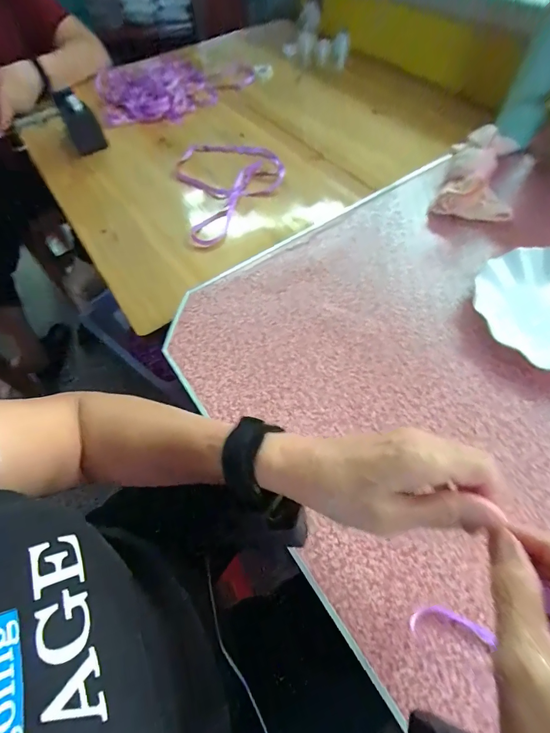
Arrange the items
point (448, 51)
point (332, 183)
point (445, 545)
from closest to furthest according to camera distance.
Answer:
point (445, 545)
point (332, 183)
point (448, 51)

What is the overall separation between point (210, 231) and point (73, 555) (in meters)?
0.589

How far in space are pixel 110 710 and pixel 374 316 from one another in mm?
412

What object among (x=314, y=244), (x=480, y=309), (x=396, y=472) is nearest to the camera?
(x=396, y=472)

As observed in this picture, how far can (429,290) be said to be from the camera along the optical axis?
0.451m

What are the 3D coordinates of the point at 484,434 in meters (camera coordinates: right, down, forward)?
(0.214, 0.070, 0.355)

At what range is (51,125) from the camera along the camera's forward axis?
0.800 m

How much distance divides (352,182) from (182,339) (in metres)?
0.573

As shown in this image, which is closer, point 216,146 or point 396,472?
point 396,472

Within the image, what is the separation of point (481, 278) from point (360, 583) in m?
0.372

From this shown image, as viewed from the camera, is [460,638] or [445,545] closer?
[460,638]

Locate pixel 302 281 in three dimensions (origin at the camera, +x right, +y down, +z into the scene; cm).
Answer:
(3.7, -11.6, 47.2)

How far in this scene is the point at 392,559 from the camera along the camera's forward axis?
30.5 centimetres

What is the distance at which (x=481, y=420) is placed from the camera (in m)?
0.363

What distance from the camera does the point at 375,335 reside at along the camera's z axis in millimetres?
426

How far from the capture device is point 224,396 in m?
0.396

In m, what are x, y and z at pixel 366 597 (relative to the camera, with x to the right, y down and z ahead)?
(0.075, 0.191, 0.289)

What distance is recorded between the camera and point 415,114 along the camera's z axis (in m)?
1.042

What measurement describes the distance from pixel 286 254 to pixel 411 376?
243mm

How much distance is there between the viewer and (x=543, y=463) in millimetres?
338

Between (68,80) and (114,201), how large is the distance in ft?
1.298

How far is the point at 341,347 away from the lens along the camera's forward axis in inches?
16.40

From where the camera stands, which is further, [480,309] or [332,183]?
[332,183]
